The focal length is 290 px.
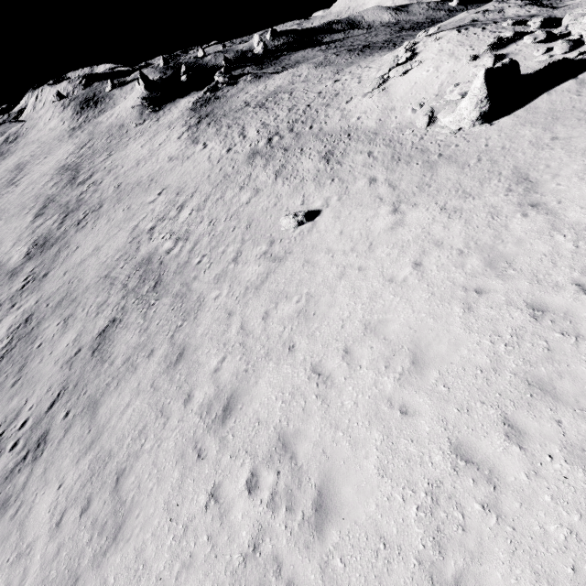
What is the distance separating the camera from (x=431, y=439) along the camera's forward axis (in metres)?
6.29

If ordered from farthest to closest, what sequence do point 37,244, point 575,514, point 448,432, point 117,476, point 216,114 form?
point 216,114 > point 37,244 > point 117,476 > point 448,432 > point 575,514

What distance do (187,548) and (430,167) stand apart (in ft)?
55.5

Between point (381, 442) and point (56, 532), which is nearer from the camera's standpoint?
point (381, 442)

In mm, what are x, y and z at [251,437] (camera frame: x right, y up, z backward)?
(-1183, -4095, -8320)

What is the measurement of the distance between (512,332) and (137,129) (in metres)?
55.9

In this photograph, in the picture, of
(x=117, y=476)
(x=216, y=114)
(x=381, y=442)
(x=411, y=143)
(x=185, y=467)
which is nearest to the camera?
(x=381, y=442)

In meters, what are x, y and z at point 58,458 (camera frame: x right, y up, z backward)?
(-8.90, -6.26, -11.10)

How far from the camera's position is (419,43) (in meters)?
23.6

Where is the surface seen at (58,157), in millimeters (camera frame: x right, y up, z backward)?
(-39577, 22759, -49375)

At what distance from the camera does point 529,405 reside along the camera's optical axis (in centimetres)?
592

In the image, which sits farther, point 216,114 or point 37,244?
point 216,114

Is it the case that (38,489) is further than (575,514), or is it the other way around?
(38,489)

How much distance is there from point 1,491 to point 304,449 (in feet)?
39.9

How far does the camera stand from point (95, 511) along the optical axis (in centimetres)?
888

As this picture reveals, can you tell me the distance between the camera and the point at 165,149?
34.7 meters

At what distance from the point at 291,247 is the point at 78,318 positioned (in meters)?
14.1

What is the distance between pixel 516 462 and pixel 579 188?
357 inches

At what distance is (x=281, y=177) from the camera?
20.5 metres

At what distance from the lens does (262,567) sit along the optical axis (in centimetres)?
607

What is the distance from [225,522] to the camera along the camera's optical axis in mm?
7012

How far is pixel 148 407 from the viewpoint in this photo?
11.1 meters

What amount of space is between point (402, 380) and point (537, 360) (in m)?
2.88
